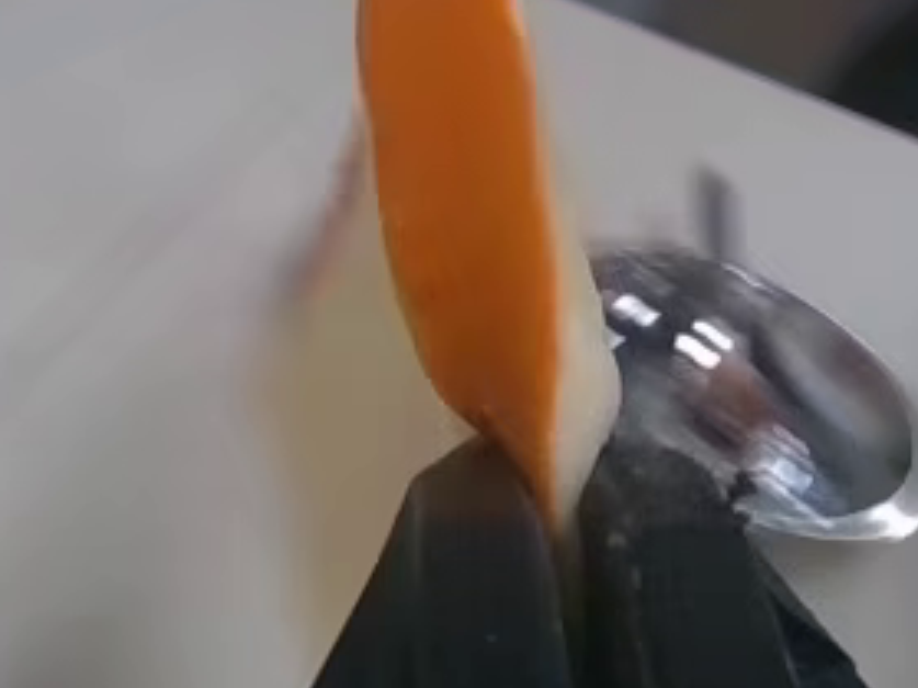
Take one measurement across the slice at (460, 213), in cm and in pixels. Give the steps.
Physical span ≈ 1.3 cm
Opposite edges: (384, 229), (552, 195)
Span in pixels = √((552 − 384)² + (229 − 195)²) = 171 px
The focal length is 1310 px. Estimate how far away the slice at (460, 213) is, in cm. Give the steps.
Depth = focal length × physical span ÷ span in pixels = 1310 × 1.3 ÷ 171 = 10.0 cm
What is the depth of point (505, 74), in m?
0.097
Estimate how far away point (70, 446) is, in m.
0.347
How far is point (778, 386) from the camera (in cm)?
44.3
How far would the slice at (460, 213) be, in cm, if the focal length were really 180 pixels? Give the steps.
Depth = focal length × physical span ÷ span in pixels = 180 × 1.3 ÷ 171 = 1.4 cm
